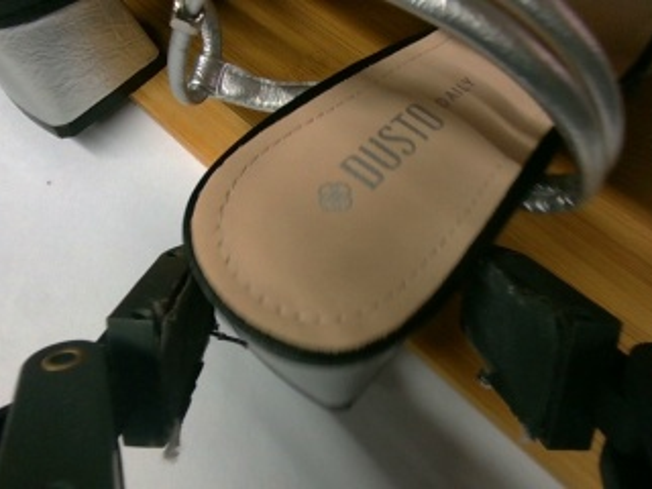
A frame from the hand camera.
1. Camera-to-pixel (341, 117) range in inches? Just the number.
3.5
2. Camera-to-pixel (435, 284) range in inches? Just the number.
3.0
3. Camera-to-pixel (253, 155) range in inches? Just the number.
3.3
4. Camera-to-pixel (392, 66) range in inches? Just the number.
3.9
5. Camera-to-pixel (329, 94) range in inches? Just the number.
3.6
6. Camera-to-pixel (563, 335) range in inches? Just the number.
2.8
